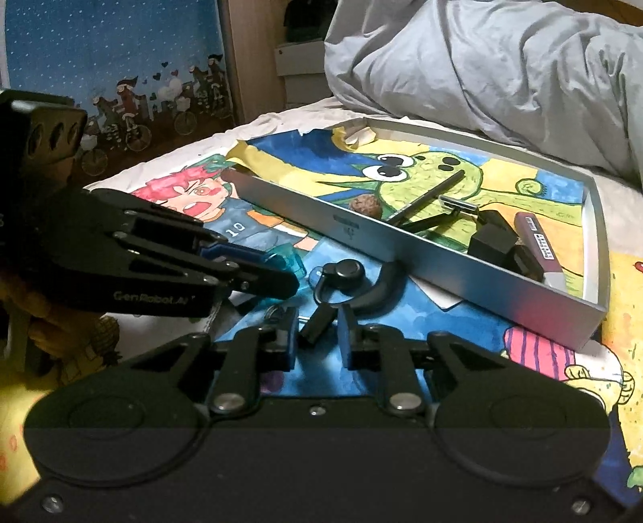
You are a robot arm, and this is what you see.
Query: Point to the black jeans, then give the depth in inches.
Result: no black jeans in view
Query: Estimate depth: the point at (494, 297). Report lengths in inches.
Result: 6.0 inches
